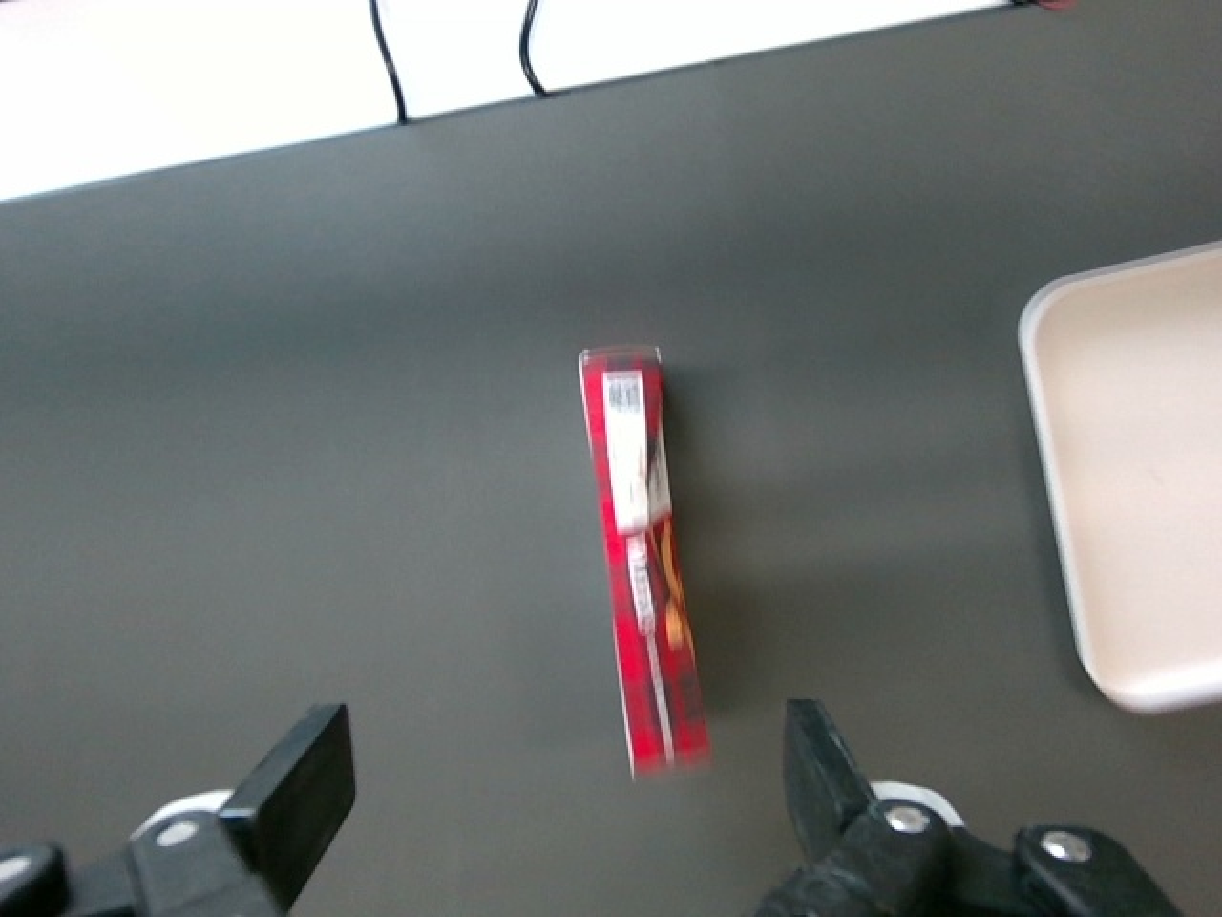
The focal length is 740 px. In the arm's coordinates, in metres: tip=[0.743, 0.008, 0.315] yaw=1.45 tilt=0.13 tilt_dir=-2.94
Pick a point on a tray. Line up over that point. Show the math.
Tray: pixel (1127, 478)
Going straight down, the gripper lands at: (607, 554)
Offset right in the image ≈ 0.319 m
Offset up in the image ≈ 0.029 m
Image right, in the arm's axes = (cos(yaw), sin(yaw)) = (cos(1.45), sin(1.45)) = (0.121, 0.993)
Image up, in the arm's axes = (-sin(yaw), cos(yaw)) = (-0.993, 0.121)
Move = offset right × image right + offset up × image up = 0.319 × (0.121, 0.993) + 0.029 × (-0.993, 0.121) = (0.010, 0.320) m
Target = tip + move = (0.743, 0.008) + (0.010, 0.320) = (0.753, 0.328) m
Length of the move = √(0.010² + 0.320²) = 0.320 m
Already lined up (within 0.02 m)? 0.320 ≥ 0.02, so no
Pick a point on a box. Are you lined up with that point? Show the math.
Box: pixel (646, 554)
Going straight down, the gripper lands at: (607, 554)
Offset right in the image ≈ 0.020 m
Offset up in the image ≈ 0.000 m
Image right, in the arm's axes = (cos(yaw), sin(yaw)) = (cos(1.45), sin(1.45)) = (0.121, 0.993)
Image up, in the arm's axes = (-sin(yaw), cos(yaw)) = (-0.993, 0.121)
Move = offset right × image right + offset up × image up = 0.020 × (0.121, 0.993) + 0.000 × (-0.993, 0.121) = (0.002, 0.020) m
Target = tip + move = (0.743, 0.008) + (0.002, 0.020) = (0.745, 0.028) m
Length of the move = √(0.002² + 0.020²) = 0.02010 m
Lined up (within 0.02 m)? 0.02010 ≥ 0.02, so no
